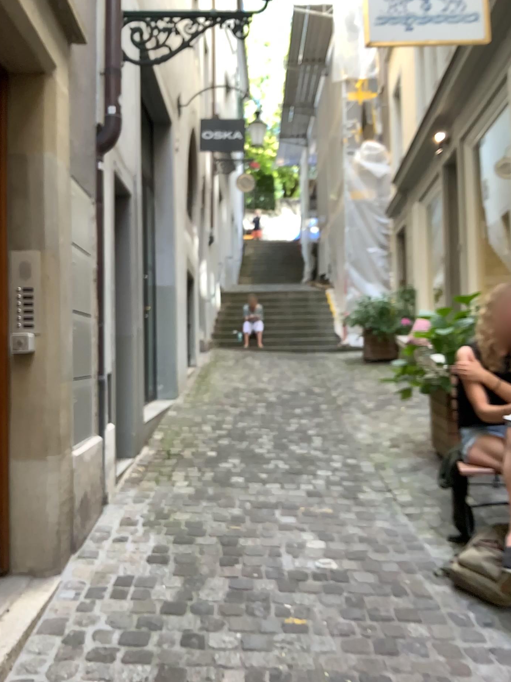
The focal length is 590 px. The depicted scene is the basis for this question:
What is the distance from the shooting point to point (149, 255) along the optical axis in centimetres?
482

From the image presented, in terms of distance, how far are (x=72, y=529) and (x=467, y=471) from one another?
1822 mm

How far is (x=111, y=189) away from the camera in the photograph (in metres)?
3.51

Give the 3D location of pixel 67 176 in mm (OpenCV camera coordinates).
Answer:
(-833, -730, 2620)

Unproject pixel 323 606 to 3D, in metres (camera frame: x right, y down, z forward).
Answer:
(0.27, 1.03, 2.33)

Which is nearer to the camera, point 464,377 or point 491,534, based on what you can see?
point 491,534

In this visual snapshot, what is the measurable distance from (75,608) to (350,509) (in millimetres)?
1654

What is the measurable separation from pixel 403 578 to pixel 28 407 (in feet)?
5.77

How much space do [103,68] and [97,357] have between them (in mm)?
1610

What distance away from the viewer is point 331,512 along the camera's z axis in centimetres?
331

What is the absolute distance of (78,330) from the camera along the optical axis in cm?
293

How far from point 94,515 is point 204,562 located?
724mm

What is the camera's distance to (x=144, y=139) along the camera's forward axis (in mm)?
4793

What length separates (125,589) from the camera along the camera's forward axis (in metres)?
2.38

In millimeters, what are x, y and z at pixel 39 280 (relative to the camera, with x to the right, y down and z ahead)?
(-908, -254, 2496)

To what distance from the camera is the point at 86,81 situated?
10.2ft

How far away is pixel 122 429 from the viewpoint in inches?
157

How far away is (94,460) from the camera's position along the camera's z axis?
311 cm

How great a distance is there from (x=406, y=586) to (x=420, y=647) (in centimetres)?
42

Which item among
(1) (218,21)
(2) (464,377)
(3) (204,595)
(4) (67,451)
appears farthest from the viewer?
(1) (218,21)

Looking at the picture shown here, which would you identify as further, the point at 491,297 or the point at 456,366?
the point at 456,366

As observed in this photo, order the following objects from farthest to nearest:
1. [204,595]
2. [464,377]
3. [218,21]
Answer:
1. [218,21]
2. [464,377]
3. [204,595]

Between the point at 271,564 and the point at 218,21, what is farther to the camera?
the point at 218,21
